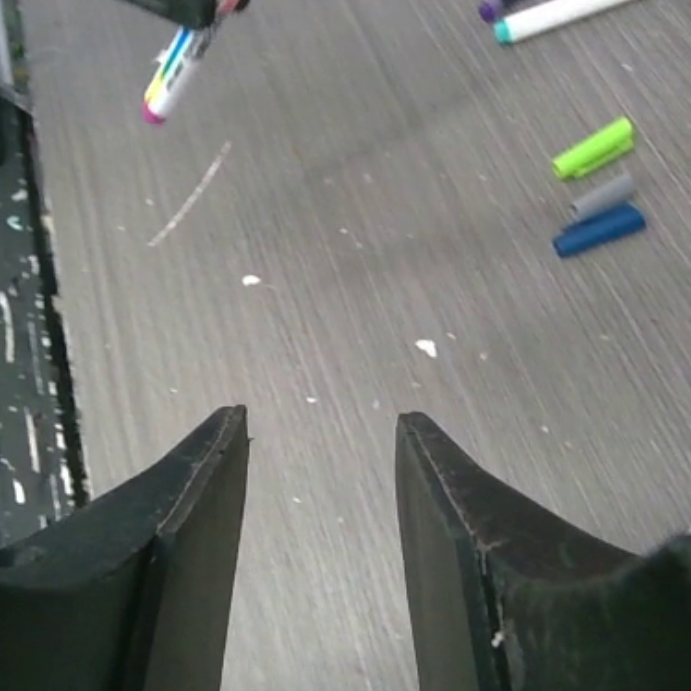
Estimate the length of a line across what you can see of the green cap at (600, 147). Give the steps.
Physical span ≈ 4.3 cm
Opposite edges: (555, 174), (633, 129)
Span in the image = √((633 − 555)² + (174 − 129)²) = 90 px
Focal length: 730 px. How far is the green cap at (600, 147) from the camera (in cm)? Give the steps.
Depth = focal length × physical span ÷ span in the image = 730 × 4.3 ÷ 90 = 34.9 cm
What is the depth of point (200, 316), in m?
0.399
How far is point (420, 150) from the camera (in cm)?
39.7
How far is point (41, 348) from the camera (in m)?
0.423
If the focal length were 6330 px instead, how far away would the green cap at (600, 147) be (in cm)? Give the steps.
Depth = focal length × physical span ÷ span in the image = 6330 × 4.3 ÷ 90 = 302.4 cm
